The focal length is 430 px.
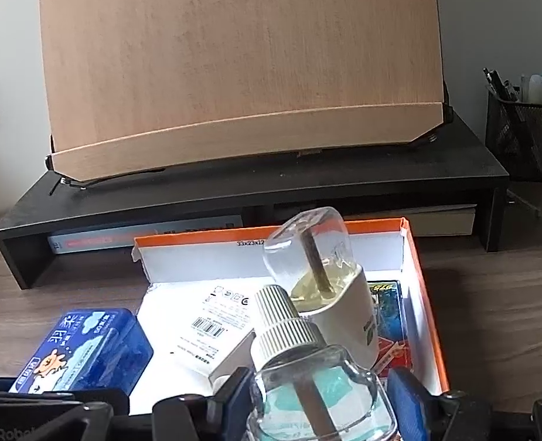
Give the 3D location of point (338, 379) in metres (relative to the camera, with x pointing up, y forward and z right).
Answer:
(-0.046, 0.120, 0.019)

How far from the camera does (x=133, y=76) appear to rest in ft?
1.29

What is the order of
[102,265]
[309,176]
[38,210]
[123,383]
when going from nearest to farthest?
[123,383] < [309,176] < [38,210] < [102,265]

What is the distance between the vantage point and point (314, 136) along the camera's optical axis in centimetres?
37.7

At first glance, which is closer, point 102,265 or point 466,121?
point 102,265

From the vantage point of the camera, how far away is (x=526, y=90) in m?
0.40

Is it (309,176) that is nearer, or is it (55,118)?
(309,176)

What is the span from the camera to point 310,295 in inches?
8.95

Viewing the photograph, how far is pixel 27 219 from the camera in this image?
39.2 centimetres

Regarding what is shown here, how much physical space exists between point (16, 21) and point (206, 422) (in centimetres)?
61.8

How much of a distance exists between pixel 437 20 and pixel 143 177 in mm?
311

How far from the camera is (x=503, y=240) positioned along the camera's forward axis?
0.36 m

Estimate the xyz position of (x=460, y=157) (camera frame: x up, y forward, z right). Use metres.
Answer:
(0.058, 0.353, 0.162)

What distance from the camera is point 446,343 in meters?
0.28

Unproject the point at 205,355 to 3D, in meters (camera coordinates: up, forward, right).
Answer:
(-0.086, 0.270, -0.043)

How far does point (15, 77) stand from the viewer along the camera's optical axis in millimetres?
528

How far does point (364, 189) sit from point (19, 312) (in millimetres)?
359

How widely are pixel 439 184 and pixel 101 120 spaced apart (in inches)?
12.68

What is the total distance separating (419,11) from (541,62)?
0.792 feet

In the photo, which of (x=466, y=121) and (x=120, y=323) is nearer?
(x=120, y=323)

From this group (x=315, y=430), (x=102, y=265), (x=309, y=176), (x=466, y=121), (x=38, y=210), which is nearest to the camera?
(x=315, y=430)

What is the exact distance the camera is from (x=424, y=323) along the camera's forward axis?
0.814 feet

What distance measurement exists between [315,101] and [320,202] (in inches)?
3.69
